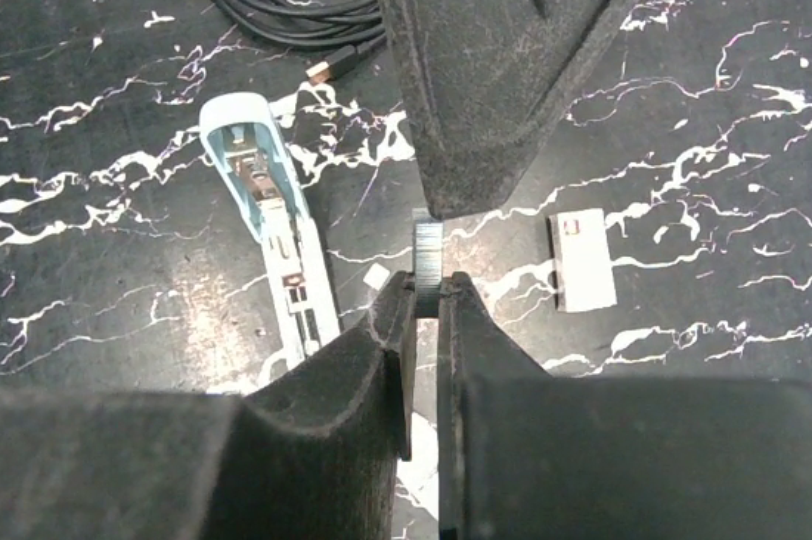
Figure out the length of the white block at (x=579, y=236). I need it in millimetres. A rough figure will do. ~54 mm.
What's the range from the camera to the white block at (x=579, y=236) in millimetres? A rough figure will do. ~351 mm.
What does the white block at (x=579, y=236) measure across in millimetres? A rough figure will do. ~30 mm.
